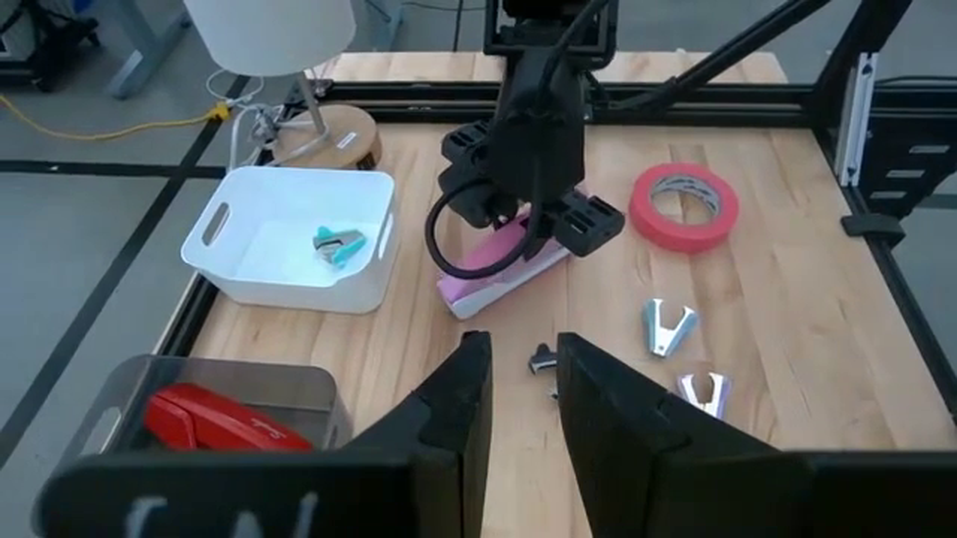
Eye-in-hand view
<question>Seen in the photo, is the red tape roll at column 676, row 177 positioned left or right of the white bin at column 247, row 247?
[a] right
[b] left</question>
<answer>a</answer>
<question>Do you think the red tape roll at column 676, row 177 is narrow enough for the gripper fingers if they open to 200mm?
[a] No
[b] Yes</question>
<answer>b</answer>
